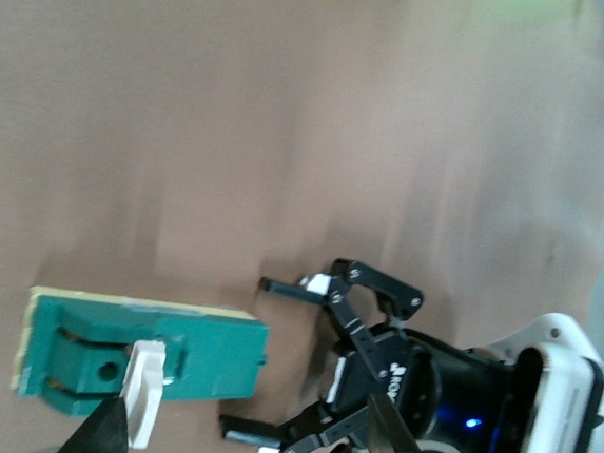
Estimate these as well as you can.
the white toggle at pixel (142, 383) distance to camera: 6.0 inches
lateral move to align with the white toggle at pixel (142, 383): 1.5 inches left
Image vertical correction to aim the gripper at the white toggle at pixel (142, 383): Up
